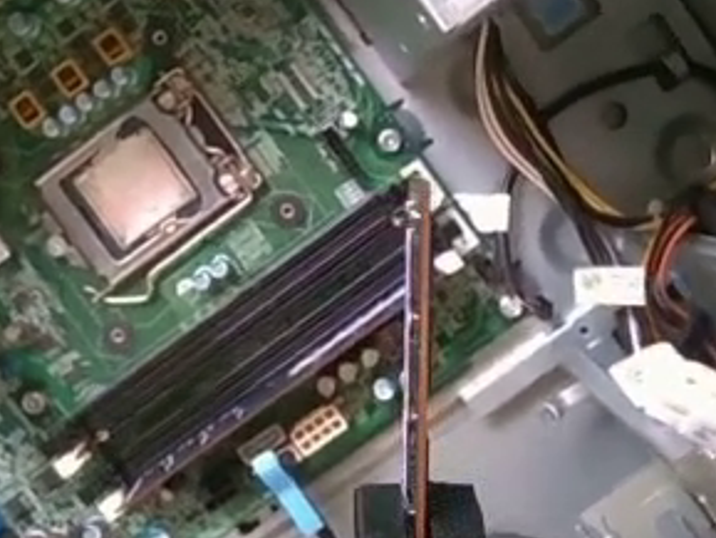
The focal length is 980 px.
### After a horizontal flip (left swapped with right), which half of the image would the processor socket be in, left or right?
Right.

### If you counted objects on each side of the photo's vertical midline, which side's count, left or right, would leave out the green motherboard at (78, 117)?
Right.

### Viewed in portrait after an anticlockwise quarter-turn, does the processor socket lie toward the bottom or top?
Bottom.

